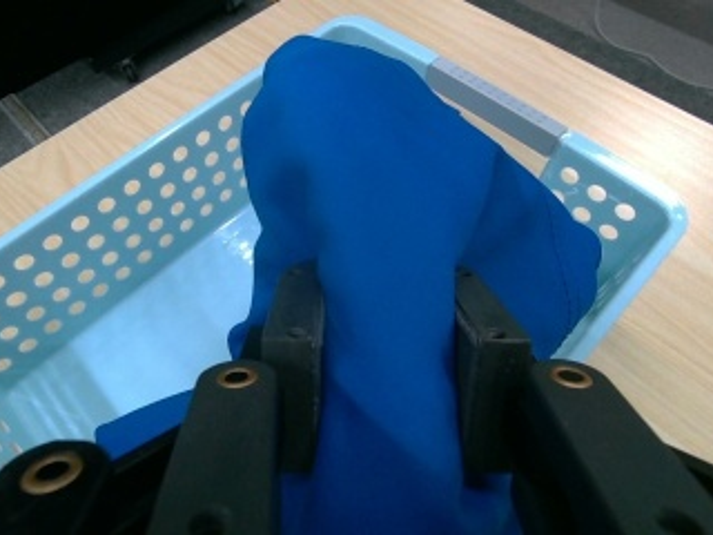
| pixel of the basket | (x=34, y=302) |
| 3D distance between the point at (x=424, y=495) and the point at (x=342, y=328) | 2.7 centimetres |
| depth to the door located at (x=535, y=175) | not in view |
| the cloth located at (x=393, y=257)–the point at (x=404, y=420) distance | 2.7 centimetres |
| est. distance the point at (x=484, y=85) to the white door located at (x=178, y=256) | not in this picture |
